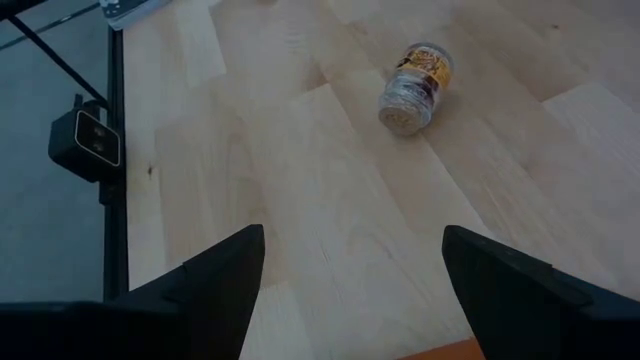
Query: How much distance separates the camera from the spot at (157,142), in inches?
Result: About 12.2 in
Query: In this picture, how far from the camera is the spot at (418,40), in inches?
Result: About 11.7 in
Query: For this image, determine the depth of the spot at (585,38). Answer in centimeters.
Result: About 25.7 cm
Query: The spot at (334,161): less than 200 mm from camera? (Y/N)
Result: N
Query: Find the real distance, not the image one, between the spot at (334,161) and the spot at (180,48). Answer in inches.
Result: About 10.1 in
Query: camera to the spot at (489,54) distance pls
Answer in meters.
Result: About 0.271 m
